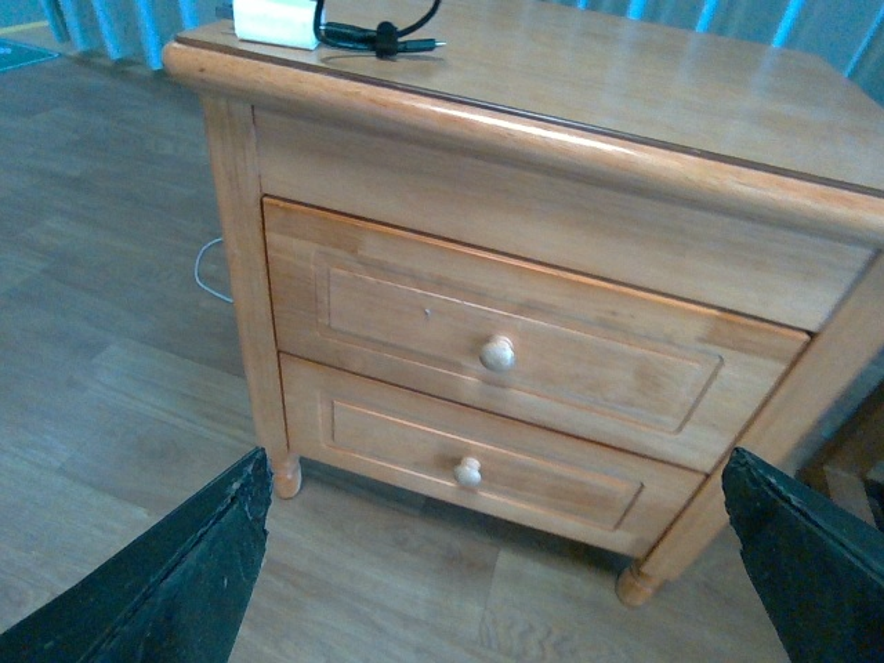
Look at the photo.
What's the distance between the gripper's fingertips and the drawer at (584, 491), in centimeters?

41.9 cm

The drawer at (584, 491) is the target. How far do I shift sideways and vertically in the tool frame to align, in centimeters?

right 11.7 cm; down 29.1 cm

